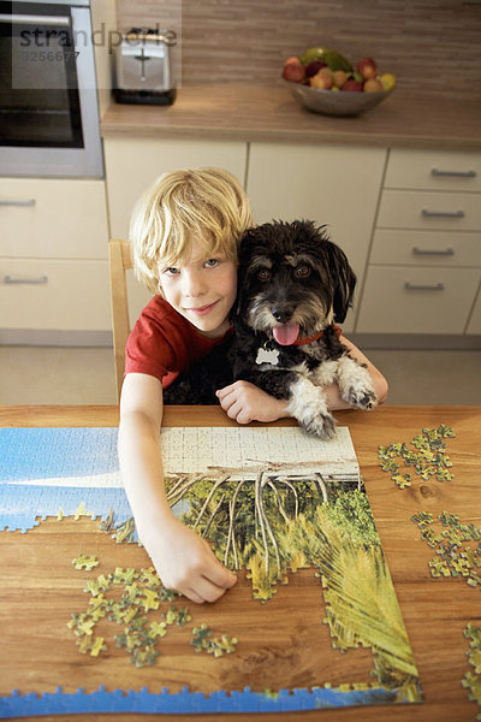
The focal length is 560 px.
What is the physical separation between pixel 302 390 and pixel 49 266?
1936 millimetres

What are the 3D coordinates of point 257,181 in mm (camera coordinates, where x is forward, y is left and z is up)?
(2586, -80, 824)

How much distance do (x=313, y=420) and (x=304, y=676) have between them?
505mm

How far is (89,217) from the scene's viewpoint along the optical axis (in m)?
2.63

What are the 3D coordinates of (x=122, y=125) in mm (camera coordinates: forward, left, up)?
(2395, 502, 997)

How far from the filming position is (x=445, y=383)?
3051 mm

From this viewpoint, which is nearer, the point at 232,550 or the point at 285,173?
the point at 232,550

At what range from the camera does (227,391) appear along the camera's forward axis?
124 cm

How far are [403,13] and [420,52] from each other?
208 millimetres

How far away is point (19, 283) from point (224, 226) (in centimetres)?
193

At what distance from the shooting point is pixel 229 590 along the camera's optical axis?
89 centimetres

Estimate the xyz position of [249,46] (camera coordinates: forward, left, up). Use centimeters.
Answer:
(291, -5, 162)

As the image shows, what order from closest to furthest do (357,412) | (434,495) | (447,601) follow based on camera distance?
(447,601) → (434,495) → (357,412)

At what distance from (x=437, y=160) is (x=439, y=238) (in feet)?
1.27

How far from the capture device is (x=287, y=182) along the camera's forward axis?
2594 mm

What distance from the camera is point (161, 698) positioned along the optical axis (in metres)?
0.75

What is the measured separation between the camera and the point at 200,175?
1232 millimetres

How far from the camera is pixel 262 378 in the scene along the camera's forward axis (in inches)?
51.1

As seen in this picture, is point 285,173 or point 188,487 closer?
point 188,487

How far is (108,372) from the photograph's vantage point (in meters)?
2.95

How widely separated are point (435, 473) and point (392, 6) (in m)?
2.69

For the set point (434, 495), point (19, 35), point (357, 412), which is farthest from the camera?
point (19, 35)

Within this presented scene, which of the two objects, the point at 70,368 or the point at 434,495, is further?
the point at 70,368
